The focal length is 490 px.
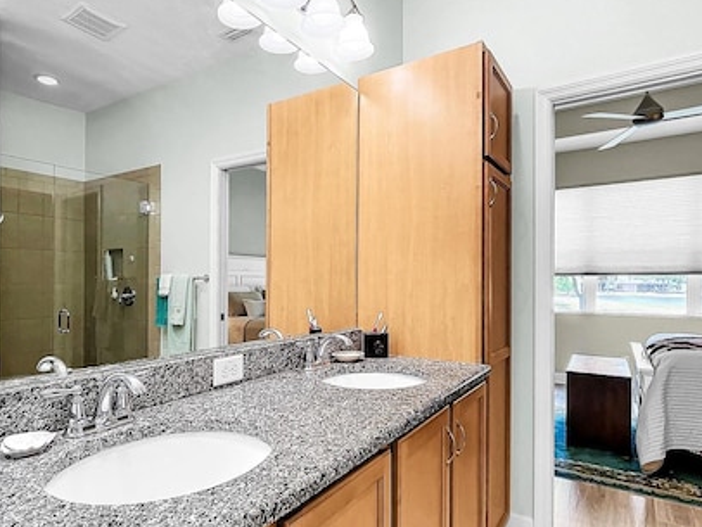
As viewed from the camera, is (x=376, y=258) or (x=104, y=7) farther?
(x=376, y=258)

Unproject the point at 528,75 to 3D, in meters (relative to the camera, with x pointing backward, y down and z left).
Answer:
(-2.33, -0.85, -0.79)

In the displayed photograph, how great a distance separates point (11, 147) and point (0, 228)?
166 millimetres

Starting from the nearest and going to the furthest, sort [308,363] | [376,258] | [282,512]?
[282,512], [308,363], [376,258]

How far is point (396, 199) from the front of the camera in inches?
82.8

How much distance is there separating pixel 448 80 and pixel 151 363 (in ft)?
5.09

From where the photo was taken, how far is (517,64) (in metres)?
2.36

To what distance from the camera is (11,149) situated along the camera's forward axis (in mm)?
907

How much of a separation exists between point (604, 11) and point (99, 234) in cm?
221

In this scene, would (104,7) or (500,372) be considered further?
(500,372)

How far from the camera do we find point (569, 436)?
355 cm

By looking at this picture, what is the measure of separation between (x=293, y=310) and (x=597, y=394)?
2.58 meters

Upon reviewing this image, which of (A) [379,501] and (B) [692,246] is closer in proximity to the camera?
(A) [379,501]

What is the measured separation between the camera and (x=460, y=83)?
1981 mm

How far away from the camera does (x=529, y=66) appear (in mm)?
2335

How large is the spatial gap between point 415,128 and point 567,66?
0.75 metres

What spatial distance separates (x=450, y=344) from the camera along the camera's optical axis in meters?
1.97

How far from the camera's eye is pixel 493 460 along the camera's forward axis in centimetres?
200

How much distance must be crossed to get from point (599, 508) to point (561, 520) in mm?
272

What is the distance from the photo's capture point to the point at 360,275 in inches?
85.8

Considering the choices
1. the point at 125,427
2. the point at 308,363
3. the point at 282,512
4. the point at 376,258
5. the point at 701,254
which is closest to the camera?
the point at 282,512

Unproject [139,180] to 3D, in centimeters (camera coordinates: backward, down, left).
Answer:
(-120, -21, 54)

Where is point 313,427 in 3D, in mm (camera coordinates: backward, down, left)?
(-1031, 353, 84)
